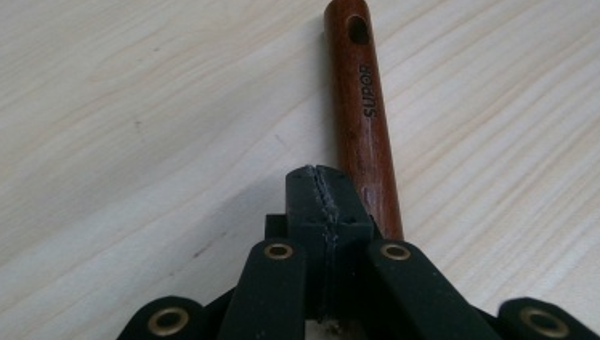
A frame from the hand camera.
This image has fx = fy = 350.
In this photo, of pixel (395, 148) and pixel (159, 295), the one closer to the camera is pixel (159, 295).
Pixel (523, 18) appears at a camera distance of 16.1 cm.
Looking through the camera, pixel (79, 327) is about 9.7 cm away.
